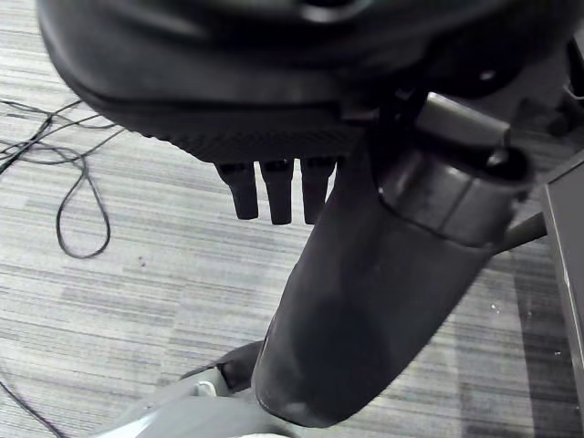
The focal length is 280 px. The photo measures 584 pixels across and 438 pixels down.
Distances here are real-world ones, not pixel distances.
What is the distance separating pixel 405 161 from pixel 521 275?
72.5 centimetres

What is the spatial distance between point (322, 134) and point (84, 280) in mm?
640

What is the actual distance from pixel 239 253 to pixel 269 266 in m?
0.07

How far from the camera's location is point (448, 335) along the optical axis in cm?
57.4

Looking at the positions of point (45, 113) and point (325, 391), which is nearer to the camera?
point (325, 391)

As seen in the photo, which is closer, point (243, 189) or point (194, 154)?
point (194, 154)

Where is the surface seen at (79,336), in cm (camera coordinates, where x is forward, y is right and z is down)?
(49.8, -40.6, 18.7)

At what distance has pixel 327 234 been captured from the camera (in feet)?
0.22

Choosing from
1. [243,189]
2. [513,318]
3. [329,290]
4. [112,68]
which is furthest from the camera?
[513,318]

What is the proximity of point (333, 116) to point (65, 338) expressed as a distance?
653 millimetres

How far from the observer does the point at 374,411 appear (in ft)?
1.68

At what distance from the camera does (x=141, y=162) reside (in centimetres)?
63.2

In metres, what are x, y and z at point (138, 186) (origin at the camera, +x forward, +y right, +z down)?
(0.610, -0.368, -0.102)

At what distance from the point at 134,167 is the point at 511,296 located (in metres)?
0.88

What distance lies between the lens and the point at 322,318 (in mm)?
74

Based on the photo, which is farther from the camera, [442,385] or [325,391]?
[442,385]

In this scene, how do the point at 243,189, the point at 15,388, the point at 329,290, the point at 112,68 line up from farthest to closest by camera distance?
1. the point at 15,388
2. the point at 243,189
3. the point at 329,290
4. the point at 112,68

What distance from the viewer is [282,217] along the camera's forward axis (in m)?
0.20

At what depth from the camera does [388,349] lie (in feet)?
0.23

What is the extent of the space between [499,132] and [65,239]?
0.72 m

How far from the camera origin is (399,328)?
0.07m

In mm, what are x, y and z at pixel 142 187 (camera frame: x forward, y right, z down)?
(610, -358, -100)

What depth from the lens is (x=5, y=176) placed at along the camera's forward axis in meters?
0.58
